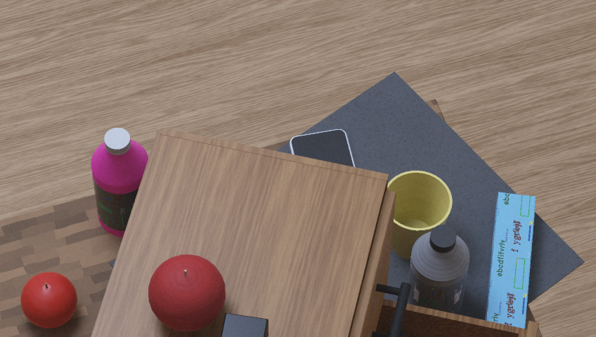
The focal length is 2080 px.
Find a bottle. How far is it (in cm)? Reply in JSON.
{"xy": [438, 270], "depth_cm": 238.6}
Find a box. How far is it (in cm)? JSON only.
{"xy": [511, 260], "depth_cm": 248.7}
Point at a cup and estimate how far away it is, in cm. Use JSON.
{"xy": [417, 208], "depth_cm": 253.3}
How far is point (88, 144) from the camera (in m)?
3.52
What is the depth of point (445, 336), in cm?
242.1
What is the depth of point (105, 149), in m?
2.43
